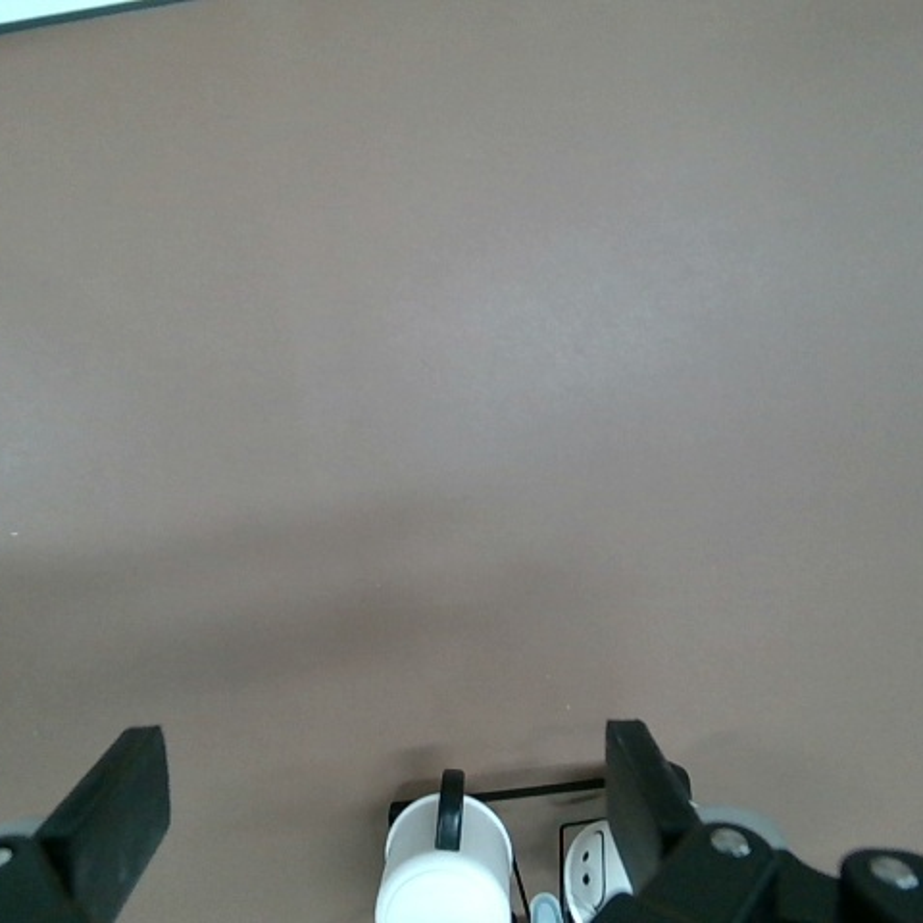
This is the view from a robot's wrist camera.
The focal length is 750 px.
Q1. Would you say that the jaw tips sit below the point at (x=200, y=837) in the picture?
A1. no

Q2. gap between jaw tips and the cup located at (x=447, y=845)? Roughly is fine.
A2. 15 in

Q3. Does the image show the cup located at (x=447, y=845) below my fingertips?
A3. yes

